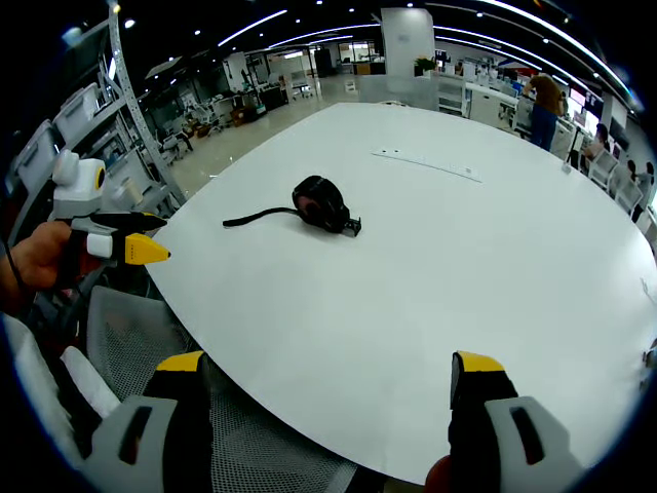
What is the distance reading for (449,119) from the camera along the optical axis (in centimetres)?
70.5

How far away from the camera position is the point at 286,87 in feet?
14.156

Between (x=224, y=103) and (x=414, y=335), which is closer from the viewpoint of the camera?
(x=414, y=335)

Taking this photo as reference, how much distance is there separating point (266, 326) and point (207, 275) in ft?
0.548

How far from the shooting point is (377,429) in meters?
0.178

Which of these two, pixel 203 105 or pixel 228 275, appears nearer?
pixel 228 275

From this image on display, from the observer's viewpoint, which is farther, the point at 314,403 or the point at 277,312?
the point at 277,312

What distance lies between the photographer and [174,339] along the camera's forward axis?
11.03 inches

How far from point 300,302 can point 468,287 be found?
24.3cm

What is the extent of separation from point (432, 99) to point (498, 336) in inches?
44.90

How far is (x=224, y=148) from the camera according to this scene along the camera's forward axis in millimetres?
3001

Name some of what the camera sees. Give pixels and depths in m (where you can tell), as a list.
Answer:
- mesh chair (258, 452)
- tape measure (320, 203): 0.325 m

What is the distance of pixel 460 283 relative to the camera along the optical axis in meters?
0.272

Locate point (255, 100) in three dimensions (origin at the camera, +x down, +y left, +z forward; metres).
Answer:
(-3.450, 1.739, 3.797)

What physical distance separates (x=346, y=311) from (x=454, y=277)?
0.164 metres

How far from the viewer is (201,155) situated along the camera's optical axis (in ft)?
10.131

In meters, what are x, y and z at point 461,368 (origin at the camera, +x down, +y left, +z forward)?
(0.057, -0.064, 0.084)

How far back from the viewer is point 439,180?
1.405 feet
